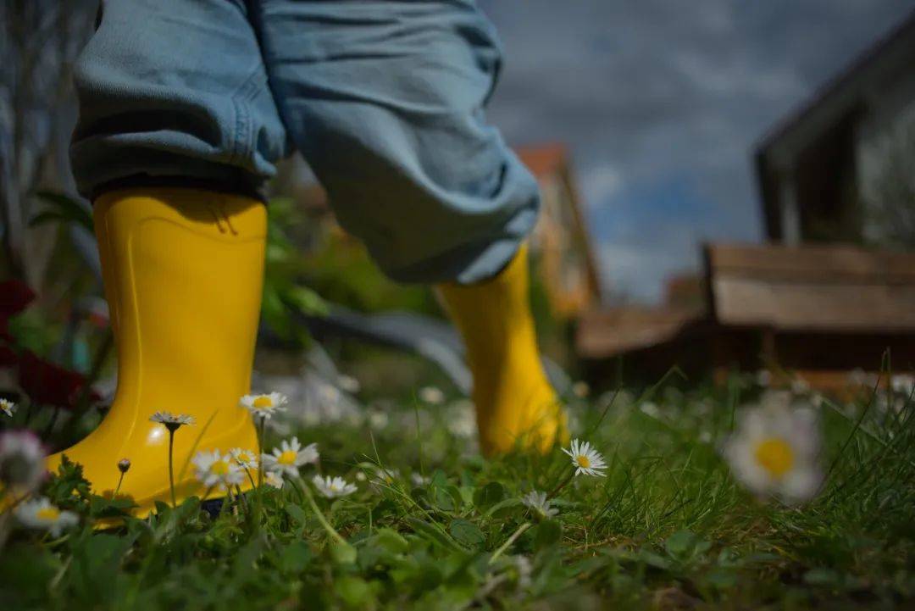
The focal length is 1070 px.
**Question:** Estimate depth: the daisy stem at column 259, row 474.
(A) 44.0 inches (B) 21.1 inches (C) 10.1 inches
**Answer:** (B) 21.1 inches

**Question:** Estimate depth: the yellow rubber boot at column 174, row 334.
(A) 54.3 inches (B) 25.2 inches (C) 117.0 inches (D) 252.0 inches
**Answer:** (B) 25.2 inches

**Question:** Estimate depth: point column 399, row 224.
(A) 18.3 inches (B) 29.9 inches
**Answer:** (B) 29.9 inches

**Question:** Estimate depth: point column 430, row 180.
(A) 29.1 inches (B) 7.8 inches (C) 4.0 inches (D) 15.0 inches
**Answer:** (A) 29.1 inches

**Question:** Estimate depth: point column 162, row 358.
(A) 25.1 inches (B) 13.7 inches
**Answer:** (A) 25.1 inches

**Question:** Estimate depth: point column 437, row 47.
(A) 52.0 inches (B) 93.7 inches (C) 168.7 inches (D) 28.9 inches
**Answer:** (D) 28.9 inches

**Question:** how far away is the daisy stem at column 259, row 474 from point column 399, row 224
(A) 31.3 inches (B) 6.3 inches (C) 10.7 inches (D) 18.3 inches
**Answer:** (C) 10.7 inches

